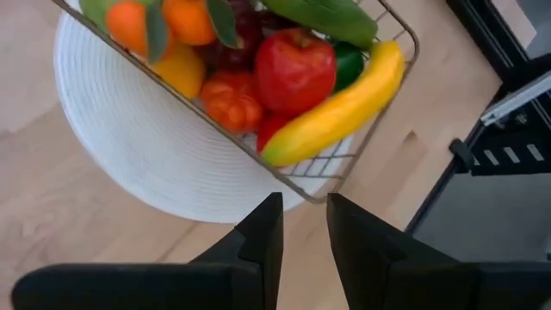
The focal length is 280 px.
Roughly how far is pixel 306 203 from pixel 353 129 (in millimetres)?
146

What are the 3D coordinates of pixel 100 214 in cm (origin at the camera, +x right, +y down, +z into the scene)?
(-18.2, 5.9, 28.4)

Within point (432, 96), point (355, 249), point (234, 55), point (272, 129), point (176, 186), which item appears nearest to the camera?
point (355, 249)

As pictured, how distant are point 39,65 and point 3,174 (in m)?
0.11

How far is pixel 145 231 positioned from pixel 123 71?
17.7cm

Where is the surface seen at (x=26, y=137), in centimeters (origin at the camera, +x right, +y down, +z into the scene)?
(-24.6, -2.0, 27.0)

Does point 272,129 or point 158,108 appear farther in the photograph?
point 158,108

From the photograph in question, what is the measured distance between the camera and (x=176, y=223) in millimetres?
308

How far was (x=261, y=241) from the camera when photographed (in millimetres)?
67

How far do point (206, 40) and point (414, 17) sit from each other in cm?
42.1

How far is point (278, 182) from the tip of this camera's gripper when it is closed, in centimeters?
24.3

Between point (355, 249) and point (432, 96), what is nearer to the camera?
point (355, 249)

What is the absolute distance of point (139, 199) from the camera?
0.30 m

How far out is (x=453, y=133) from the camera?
1.571ft

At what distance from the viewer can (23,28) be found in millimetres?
280

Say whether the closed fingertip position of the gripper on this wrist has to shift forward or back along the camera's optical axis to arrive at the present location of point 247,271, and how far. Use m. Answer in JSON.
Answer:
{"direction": "back", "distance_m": 0.060}

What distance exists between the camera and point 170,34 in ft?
0.62

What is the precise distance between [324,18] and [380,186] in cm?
26.7

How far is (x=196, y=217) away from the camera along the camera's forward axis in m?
0.32

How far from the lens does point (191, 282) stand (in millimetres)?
35

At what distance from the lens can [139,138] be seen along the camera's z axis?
303mm

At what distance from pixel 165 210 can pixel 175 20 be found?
19.5cm

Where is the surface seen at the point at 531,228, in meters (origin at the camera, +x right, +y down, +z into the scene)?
(1.751, 0.489, 1.902)

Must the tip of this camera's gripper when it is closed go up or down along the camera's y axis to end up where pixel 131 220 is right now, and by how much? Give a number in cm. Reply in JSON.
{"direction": "down", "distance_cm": 4.8}

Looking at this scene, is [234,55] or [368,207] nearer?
[234,55]

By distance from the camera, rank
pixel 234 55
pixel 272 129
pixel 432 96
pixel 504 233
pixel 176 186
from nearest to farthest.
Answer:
pixel 234 55 → pixel 272 129 → pixel 176 186 → pixel 432 96 → pixel 504 233

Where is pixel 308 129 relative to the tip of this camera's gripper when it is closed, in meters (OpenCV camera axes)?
(0.017, -0.044, 0.136)
